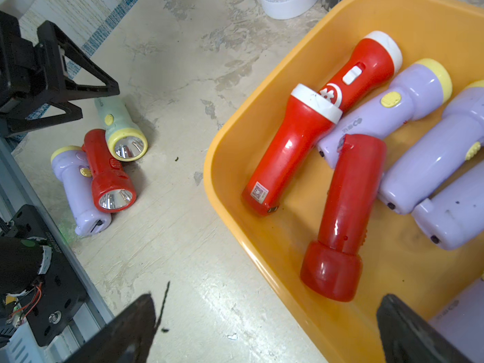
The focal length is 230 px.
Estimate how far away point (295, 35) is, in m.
0.322
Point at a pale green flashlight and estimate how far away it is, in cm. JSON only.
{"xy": [126, 141], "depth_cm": 30.8}
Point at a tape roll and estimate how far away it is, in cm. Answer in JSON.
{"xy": [286, 8], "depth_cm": 32.3}
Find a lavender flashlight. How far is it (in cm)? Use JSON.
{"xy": [69, 161], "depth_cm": 31.5}
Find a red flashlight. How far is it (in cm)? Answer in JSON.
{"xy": [331, 268], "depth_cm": 17.7}
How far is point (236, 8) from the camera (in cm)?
37.6
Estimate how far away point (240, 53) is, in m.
0.341
